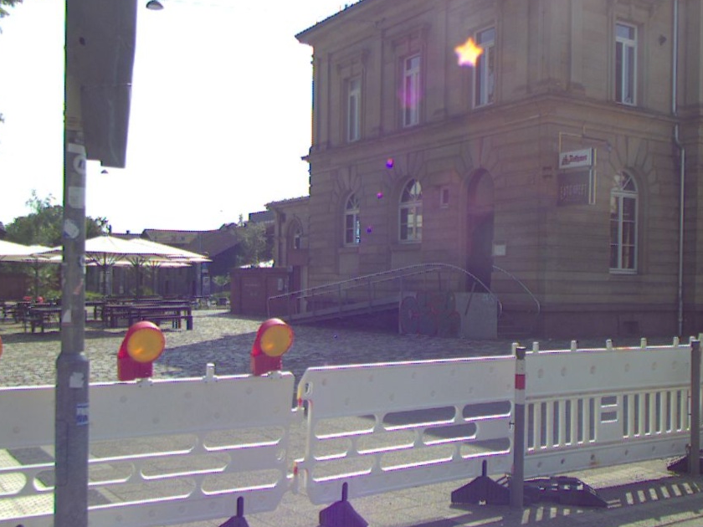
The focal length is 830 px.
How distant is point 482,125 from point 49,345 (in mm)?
12496

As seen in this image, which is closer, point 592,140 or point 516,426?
point 516,426

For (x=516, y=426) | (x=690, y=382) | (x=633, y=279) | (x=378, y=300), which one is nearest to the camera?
(x=690, y=382)

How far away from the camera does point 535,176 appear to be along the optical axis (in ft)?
68.9

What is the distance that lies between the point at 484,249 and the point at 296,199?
19.9m

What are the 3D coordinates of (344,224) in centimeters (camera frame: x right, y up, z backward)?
(-23, 131, -2923)

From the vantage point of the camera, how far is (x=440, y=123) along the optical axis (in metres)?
24.2

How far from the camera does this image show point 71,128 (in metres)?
3.94

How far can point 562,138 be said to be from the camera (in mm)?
20838

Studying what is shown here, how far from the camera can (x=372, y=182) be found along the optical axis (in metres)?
27.2

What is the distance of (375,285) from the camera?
26.9 meters

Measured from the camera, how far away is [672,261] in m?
23.1

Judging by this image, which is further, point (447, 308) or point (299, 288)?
point (299, 288)

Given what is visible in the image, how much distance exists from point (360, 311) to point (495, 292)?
7.88 metres

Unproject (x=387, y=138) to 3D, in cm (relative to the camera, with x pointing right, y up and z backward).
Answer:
(117, 379, -2648)

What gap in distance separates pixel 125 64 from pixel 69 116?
1.51ft

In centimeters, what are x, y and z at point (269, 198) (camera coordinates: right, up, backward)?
(-436, 332, -4481)

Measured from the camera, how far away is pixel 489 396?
19.4 ft

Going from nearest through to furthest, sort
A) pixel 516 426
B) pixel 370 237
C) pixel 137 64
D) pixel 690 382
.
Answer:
pixel 137 64 → pixel 690 382 → pixel 516 426 → pixel 370 237

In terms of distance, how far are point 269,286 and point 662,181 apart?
1704 centimetres

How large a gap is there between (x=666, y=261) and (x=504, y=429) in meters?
16.0

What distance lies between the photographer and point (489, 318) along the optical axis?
19863 millimetres

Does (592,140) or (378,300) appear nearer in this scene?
(592,140)
